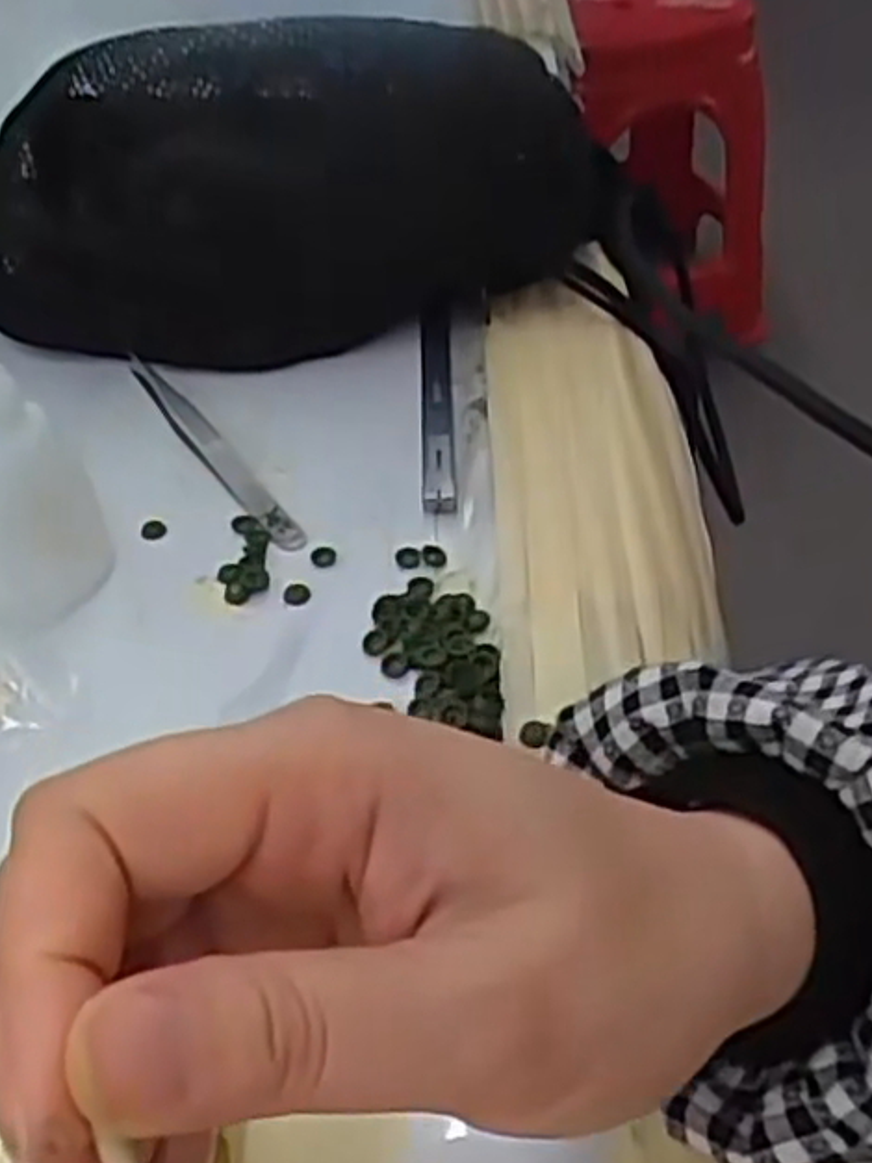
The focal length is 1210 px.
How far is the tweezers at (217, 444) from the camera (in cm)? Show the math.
Edges: (130, 356), (301, 549)
Physical size across the view ~ 9.3 cm
Size in the image = sqrt((301 - 130)**2 + (549 - 356)**2) = 258 px
Distance = focal length * physical size / size in the image = 1210 * 9.3 / 258 = 43.6 cm
